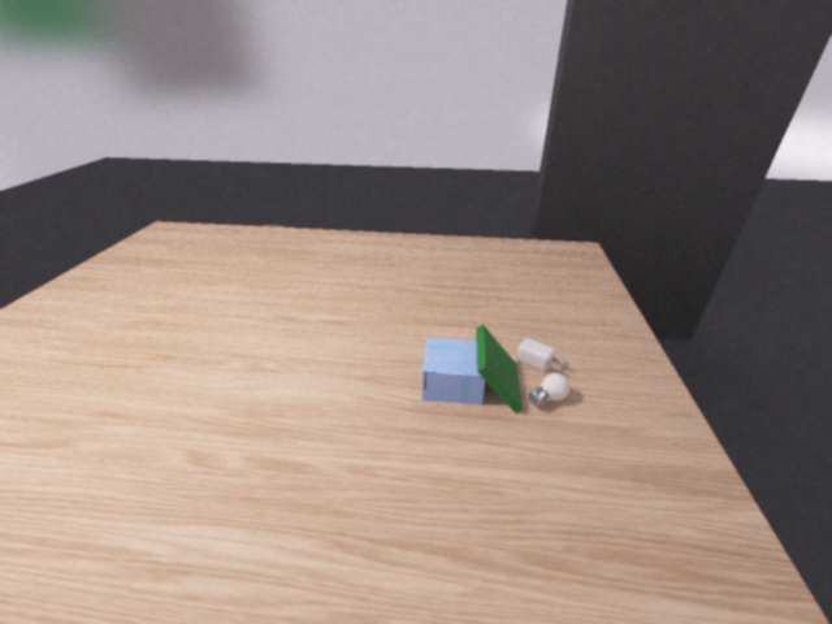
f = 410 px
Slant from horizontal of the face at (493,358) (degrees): 51
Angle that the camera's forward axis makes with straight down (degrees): 57
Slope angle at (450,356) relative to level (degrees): 0
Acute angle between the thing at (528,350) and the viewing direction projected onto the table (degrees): 52
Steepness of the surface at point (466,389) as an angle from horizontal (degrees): 90
